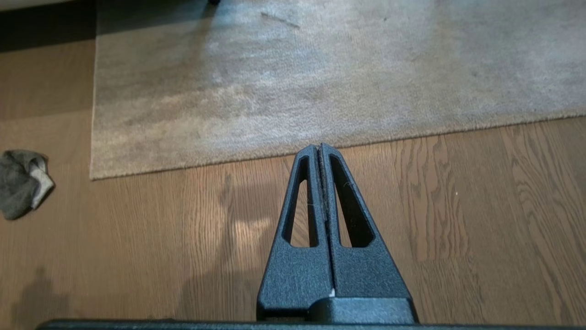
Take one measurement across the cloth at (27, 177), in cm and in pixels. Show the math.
Real size ≈ 15.3 cm
Endpoints: (27, 150), (27, 212)
Size in pixels = 212 - 150 = 62 px
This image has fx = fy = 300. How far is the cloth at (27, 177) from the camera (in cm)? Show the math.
Depth = focal length × real size / size in pixels = 300 × 15.3 / 62 = 74.0 cm
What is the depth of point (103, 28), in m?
0.812
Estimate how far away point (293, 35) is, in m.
0.764
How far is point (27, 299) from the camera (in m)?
0.682
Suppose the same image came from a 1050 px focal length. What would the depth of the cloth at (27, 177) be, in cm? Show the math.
Depth = focal length × real size / size in pixels = 1050 × 15.3 / 62 = 259.1 cm
